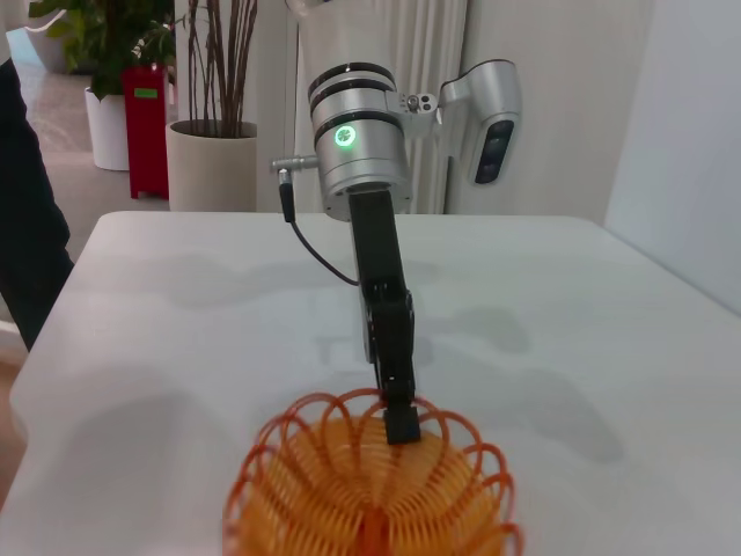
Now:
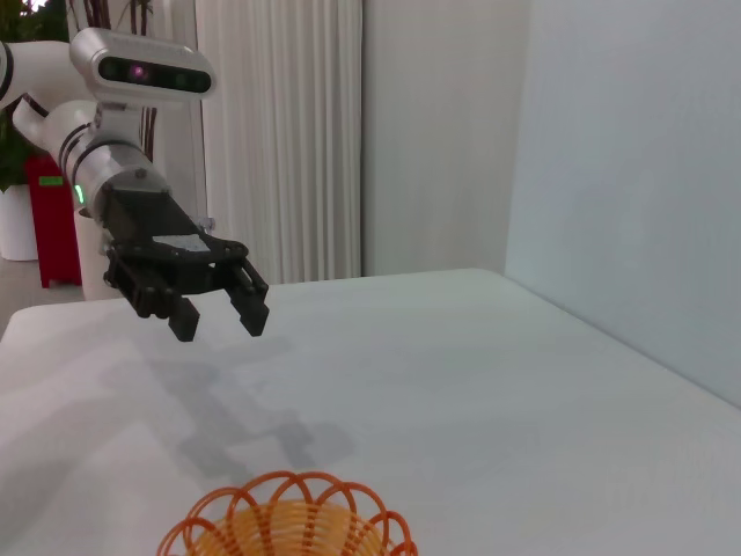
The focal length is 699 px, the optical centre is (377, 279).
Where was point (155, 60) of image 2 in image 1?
out of view
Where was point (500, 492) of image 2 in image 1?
[598, 440]
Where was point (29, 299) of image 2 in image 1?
[118, 205]
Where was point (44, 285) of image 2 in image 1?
[133, 195]
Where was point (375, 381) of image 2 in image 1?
[466, 314]
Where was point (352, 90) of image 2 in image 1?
[457, 18]
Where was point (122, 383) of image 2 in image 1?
[213, 288]
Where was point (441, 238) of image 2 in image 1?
[537, 180]
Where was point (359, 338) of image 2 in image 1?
[450, 271]
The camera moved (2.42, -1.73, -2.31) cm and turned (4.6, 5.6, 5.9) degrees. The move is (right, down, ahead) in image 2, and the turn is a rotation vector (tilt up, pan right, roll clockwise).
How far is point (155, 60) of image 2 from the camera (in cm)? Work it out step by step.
Match in image 1: out of view, so can't triangulate
Depth by eye: about 51.4 cm
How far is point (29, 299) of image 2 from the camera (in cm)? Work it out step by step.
Match in image 1: (118, 205)
Lens distortion: small
With the camera's turn undone = (118, 205) rotated by (-4.6, -5.6, -5.9) degrees = (35, 291)
Parallax in y = 291 - 299 = -8 px, too small to triangulate
Depth by eye: about 258.2 cm
